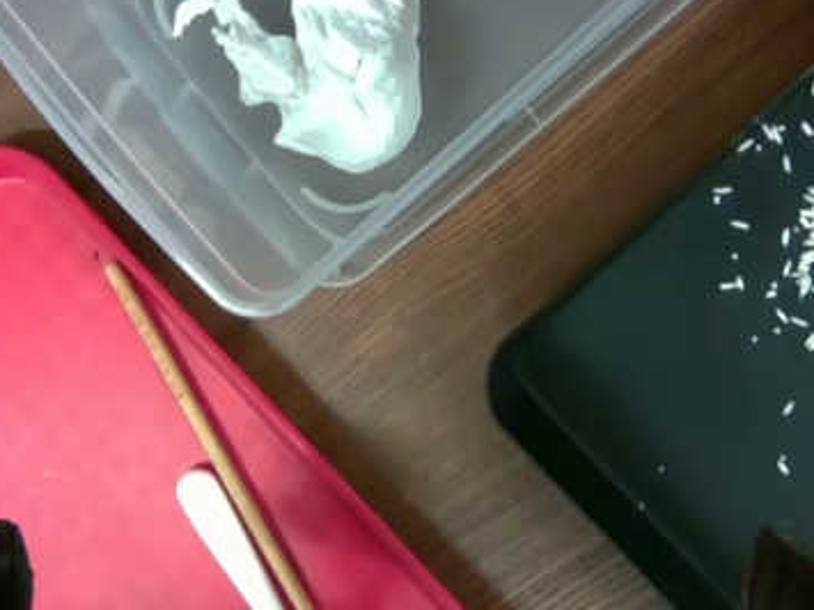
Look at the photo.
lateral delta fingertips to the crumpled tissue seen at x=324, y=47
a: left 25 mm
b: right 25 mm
a
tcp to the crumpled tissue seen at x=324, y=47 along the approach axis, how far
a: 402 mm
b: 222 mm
b
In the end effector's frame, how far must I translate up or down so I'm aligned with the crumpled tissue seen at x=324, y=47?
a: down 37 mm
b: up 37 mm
b
